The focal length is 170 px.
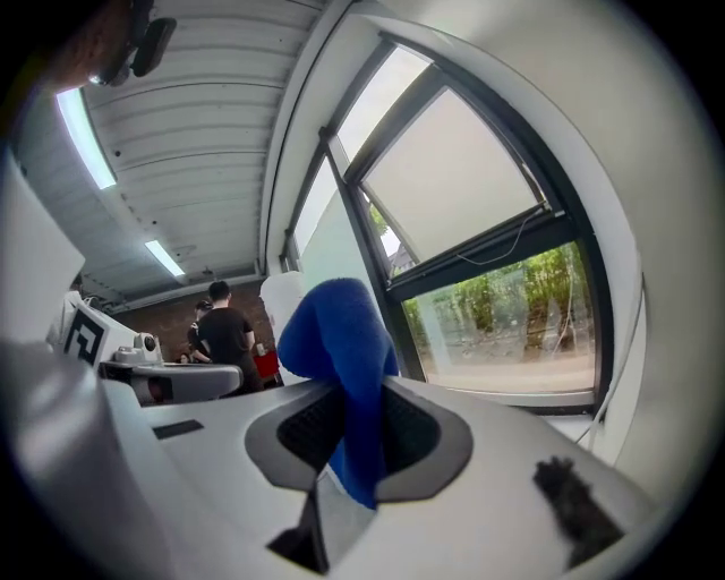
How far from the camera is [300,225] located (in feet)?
7.143

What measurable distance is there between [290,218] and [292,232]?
0.274 meters

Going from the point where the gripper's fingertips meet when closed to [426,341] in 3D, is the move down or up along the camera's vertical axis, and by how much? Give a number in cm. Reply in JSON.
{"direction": "down", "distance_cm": 27.2}

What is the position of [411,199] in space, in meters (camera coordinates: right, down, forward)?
(0.276, -0.533, 0.922)

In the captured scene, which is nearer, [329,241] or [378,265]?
[378,265]

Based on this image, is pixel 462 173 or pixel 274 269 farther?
pixel 274 269

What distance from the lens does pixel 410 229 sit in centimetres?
101.7

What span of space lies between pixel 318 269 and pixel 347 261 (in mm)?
661

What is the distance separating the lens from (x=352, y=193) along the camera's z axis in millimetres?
1034

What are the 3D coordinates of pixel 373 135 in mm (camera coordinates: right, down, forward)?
(48, -896, 790)

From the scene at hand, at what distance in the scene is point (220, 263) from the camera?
117.09 inches

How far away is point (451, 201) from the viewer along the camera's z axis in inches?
30.07

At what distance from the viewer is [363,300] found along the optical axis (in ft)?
0.345

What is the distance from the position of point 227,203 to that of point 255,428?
2.778 metres

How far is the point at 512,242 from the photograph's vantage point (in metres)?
0.437

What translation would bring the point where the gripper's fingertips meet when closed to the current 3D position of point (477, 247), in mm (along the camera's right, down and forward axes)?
(403, -203, 423)

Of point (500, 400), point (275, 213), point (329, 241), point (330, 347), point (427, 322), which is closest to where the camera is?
point (330, 347)

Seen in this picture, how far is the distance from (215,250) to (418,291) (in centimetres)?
356.3

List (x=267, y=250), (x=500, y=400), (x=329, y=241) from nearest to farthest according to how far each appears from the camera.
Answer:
(x=500, y=400)
(x=329, y=241)
(x=267, y=250)

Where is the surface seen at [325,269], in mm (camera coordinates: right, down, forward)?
(-416, -223, 1773)

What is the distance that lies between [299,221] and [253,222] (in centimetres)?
93.4

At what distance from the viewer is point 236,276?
10.971ft

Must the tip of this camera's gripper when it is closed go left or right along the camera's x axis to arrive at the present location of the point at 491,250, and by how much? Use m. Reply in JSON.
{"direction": "right", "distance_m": 0.436}

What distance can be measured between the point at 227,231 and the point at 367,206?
2.595m

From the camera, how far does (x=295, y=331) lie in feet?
0.339

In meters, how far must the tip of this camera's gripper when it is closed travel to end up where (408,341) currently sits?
0.939

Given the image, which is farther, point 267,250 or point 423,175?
point 267,250
